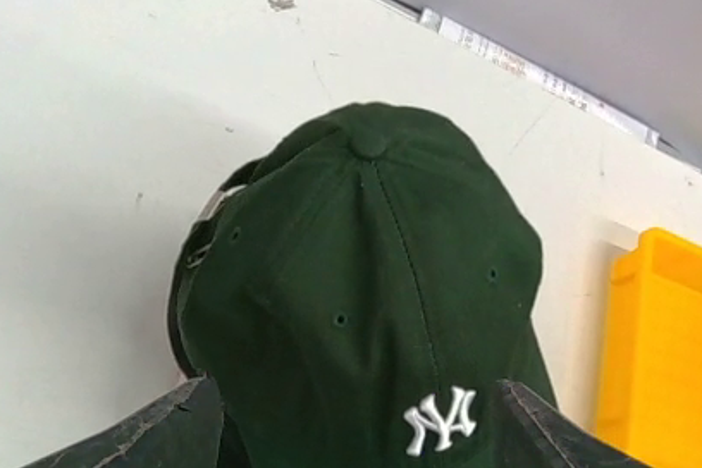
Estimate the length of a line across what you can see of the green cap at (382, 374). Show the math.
Actual span ~ 15.3 cm
Endpoints: (245, 446), (534, 296)
Span in pixels = sqrt((534 - 245)**2 + (446 - 296)**2) = 326 px
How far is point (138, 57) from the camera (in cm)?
56.7
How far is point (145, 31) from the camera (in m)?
0.576
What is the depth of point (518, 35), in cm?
72.5
